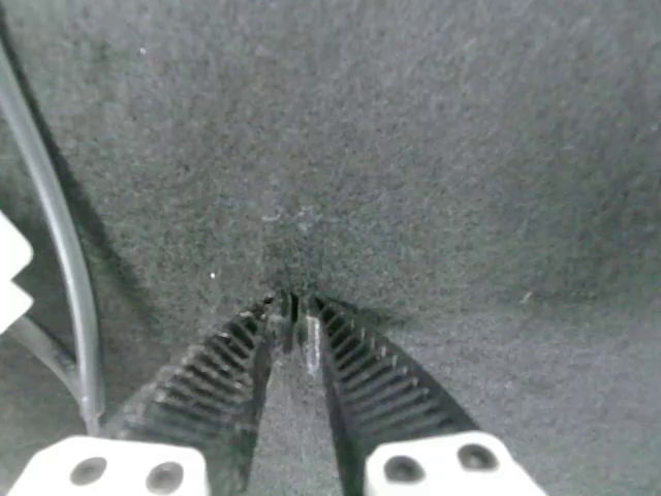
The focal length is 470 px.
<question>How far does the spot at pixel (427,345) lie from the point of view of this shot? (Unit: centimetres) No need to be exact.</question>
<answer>12 centimetres or so.</answer>
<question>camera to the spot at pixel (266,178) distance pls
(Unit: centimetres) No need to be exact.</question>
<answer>It's about 10 centimetres away.</answer>
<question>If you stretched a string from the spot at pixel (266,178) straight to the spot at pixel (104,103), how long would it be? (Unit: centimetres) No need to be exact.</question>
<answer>Straight line: 3 centimetres.</answer>
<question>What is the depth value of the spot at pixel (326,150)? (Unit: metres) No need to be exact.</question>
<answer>It's about 0.10 metres away.</answer>
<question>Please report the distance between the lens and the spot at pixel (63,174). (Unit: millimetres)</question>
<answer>That's 101 millimetres.</answer>
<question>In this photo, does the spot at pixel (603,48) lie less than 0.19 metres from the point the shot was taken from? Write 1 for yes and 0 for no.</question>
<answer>1</answer>
